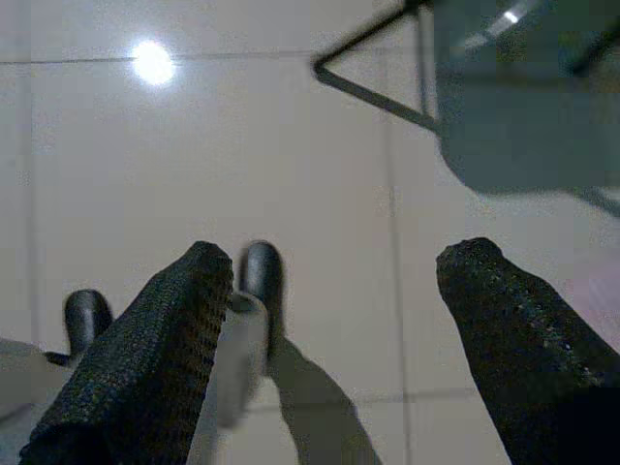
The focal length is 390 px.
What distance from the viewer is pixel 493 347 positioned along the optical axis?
0.254ft

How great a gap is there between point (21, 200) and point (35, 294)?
15.3cm

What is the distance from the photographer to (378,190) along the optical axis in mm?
666

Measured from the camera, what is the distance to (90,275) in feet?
2.046

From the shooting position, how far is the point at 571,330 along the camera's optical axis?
0.065 metres

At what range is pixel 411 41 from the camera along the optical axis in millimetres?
673

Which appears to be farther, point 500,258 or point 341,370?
point 341,370

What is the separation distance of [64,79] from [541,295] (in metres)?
0.766

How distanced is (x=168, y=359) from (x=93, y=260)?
25.47 inches

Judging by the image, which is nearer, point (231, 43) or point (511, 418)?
point (511, 418)

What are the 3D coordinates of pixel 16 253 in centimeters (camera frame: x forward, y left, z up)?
(61.7, 46.3, -4.0)

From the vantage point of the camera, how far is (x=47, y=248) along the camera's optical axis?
0.621 meters

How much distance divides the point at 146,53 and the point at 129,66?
36mm

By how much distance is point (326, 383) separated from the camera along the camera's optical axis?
64.6 cm

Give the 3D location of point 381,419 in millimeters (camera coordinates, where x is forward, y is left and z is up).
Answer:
(649, -118, -319)

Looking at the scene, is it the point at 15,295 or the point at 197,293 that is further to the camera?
the point at 15,295

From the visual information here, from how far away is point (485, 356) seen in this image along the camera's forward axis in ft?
0.263

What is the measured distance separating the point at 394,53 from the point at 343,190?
0.252m

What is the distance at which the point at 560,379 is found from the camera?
0.062 m

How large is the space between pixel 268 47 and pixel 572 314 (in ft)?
2.241

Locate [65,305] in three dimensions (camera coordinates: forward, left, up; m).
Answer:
(0.613, 0.384, -0.122)
